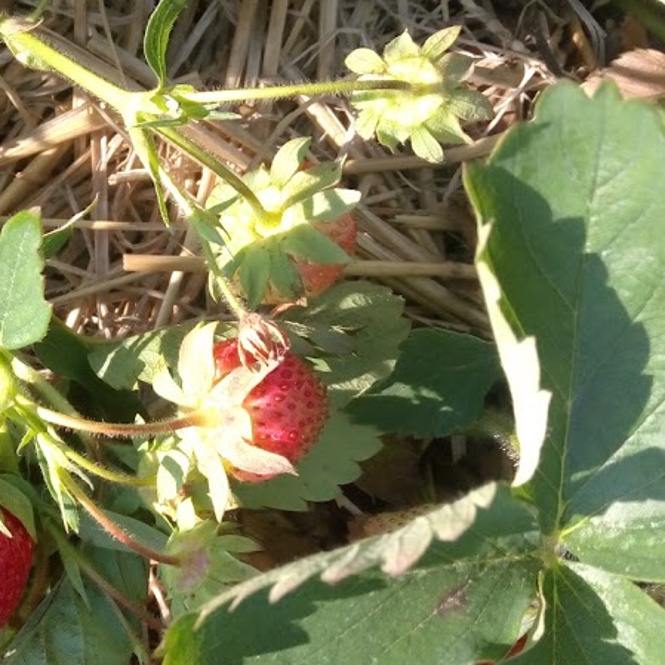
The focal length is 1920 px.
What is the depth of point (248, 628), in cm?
26.7
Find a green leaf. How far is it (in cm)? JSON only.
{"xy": [630, 344], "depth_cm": 26.3}
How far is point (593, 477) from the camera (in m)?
0.268
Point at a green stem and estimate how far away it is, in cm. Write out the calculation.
Pixel: (292, 89)
Opposite edges: (182, 95), (408, 83)
Size in pixels = √((408 - 182)² + (95 - 83)²) = 226 px
True size ≈ 3.2 cm
Depth = focal length · true size / size in pixels = 1920 · 3.2 / 226 = 27.2 cm
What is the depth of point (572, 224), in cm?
26.2
